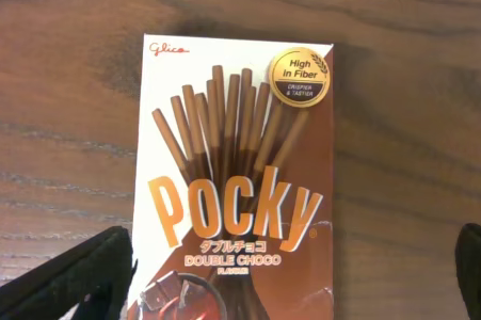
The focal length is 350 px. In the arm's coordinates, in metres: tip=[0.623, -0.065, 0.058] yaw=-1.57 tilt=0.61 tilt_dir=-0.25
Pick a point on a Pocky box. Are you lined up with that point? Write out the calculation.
Pocky box: at (235, 192)
Spot straight below the gripper: (272, 233)
Error right in the picture ≈ -0.014 m
Error up in the picture ≈ 0.016 m
Picture right, in the arm's axes = (cos(yaw), sin(yaw)) = (cos(-1.57), sin(-1.57)) = (0.001, -1.000)
Picture up, in the arm's axes = (-sin(yaw), cos(yaw)) = (1.000, 0.001)
Move = error right × picture right + error up × picture up = -0.014 × (0.001, -1.000) + 0.016 × (1.000, 0.001) = (0.016, 0.014) m
New position = tip + move = (0.623, -0.065) + (0.016, 0.014) = (0.639, -0.051) m
Length of the move = √(0.016² + 0.014²) = 0.021 m
Lined up (within 0.02 m)? 0.021 ≥ 0.02, so no
